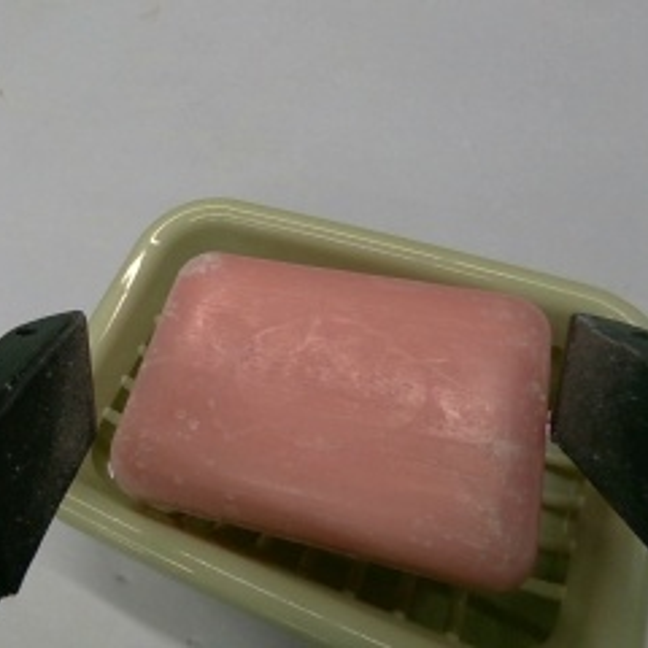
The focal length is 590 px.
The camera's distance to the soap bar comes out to 10.3 centimetres.
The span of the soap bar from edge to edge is 5.1 centimetres.
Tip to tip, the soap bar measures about 7.4 centimetres.
